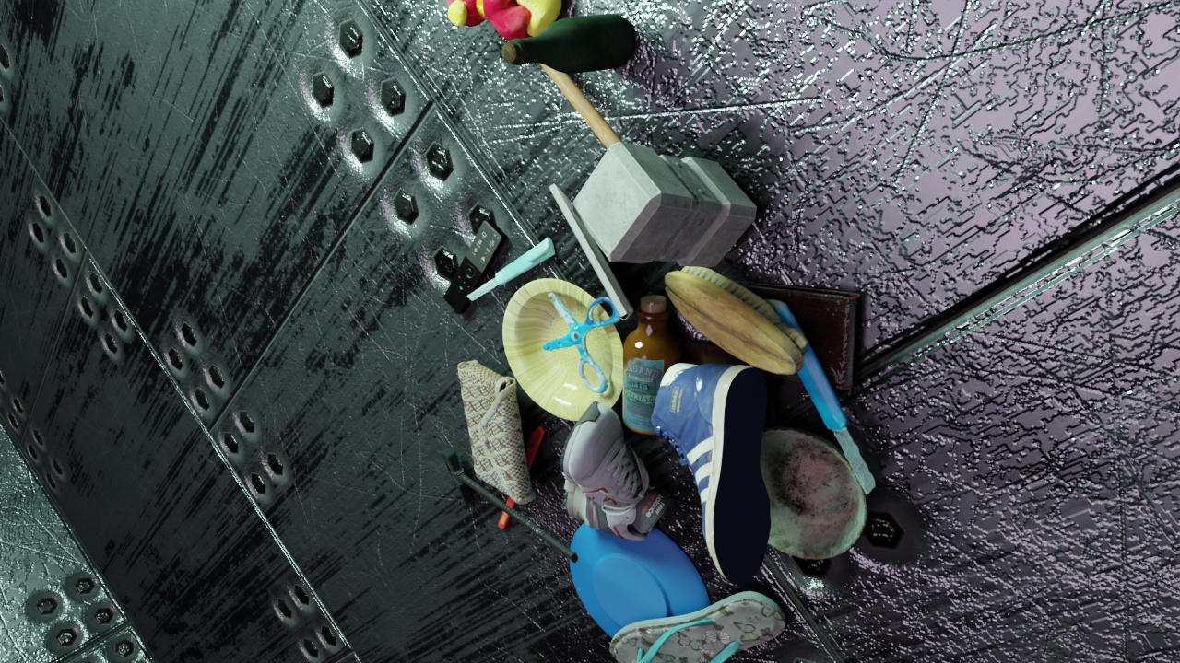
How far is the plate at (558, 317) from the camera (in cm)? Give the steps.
Opposite edges: (562, 280), (563, 419)
Real span parallel to the image plane: about 17.3 cm
Span in pixels = sqrt((563 - 562)^2 + (419 - 280)^2) = 139 px
Focal length: about 850 px
Depth = focal length * real span / span in pixels = 850 * 17.3 / 139 = 105.8 cm
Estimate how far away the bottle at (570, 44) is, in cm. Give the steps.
Opposite edges: (502, 53), (637, 38)
Real span parallel to the image plane: about 13.3 cm
Span in pixels = sqrt((637 - 502)^2 + (53 - 38)^2) = 136 px
Depth = focal length * real span / span in pixels = 850 * 13.3 / 136 = 83.1 cm
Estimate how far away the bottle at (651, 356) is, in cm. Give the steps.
Opposite edges: (654, 295), (649, 434)
Real span parallel to the image plane: about 15.9 cm
Span in pixels = sqrt((654 - 649)^2 + (434 - 295)^2) = 139 px
Depth = focal length * real span / span in pixels = 850 * 15.9 / 139 = 97.2 cm
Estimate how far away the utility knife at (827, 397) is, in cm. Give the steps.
Opposite edges: (774, 300), (870, 493)
Real span parallel to the image plane: about 21.7 cm
Span in pixels = sqrt((870 - 774)^2 + (493 - 300)^2) = 216 px
Depth = focal length * real span / span in pixels = 850 * 21.7 / 216 = 85.4 cm
